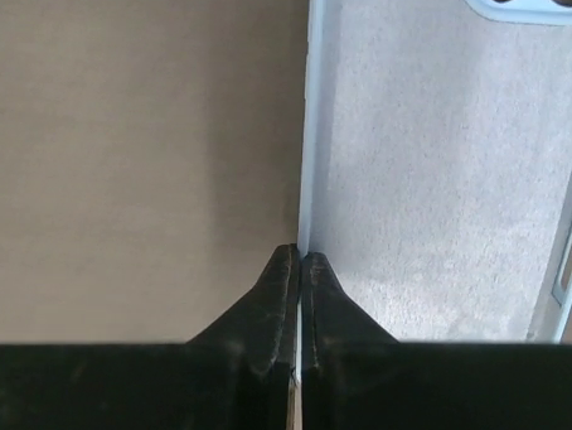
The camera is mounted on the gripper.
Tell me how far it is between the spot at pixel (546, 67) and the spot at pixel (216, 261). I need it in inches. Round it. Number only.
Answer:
4
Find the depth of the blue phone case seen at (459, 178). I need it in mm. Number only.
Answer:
144
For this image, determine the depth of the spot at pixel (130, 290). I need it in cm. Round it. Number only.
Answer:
17
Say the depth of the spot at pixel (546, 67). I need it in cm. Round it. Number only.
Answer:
13
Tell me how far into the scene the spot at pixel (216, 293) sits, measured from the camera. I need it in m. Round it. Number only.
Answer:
0.17
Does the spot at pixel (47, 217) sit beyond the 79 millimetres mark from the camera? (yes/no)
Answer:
Yes
